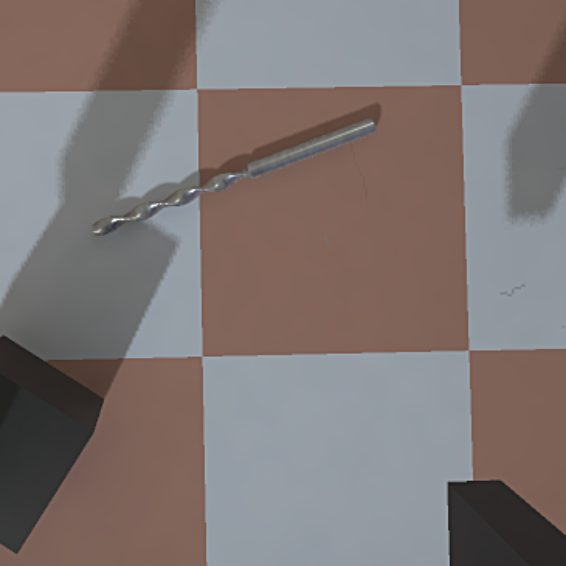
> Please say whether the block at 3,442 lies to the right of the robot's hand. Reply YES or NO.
NO.
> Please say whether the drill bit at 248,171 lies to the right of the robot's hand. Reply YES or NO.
YES.
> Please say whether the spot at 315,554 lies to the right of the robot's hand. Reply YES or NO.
YES.
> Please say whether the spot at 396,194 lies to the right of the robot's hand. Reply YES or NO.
YES.
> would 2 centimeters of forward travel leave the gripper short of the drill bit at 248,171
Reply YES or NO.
YES.
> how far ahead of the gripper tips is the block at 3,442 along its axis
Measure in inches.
Approximately 0.6 inches.
